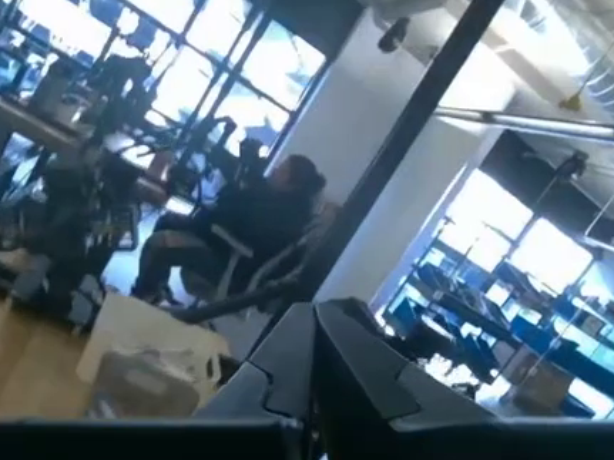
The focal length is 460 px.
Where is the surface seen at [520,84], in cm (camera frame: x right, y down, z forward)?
(199.3, -136.2, 445.5)

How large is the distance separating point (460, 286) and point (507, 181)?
4.329 ft

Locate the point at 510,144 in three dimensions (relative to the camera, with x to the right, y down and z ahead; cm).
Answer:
(227.0, -95.7, 531.8)

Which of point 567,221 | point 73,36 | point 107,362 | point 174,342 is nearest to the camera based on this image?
point 107,362

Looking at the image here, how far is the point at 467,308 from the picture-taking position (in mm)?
5176

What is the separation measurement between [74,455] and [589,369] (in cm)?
608.7

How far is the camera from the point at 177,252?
242.3 centimetres

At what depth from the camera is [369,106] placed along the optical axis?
5.035 m

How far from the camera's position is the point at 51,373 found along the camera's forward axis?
1.945 feet

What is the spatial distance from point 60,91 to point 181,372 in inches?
72.75

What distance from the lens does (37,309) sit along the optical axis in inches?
27.17

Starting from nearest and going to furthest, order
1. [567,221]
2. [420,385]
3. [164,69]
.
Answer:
1. [420,385]
2. [164,69]
3. [567,221]

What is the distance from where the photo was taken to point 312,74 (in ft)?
16.035

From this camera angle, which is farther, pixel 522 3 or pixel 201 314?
pixel 522 3

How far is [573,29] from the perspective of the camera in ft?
10.084

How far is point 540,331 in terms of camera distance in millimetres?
5193

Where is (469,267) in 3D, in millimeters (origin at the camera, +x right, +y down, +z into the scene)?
(1792, 412, 5243)

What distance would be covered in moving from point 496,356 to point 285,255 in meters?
3.639

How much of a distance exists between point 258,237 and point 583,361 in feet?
14.408

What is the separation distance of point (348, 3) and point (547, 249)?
3504 millimetres

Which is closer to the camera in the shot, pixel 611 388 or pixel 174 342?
pixel 174 342

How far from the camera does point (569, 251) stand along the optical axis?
541.4 centimetres

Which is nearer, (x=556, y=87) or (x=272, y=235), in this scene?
(x=272, y=235)
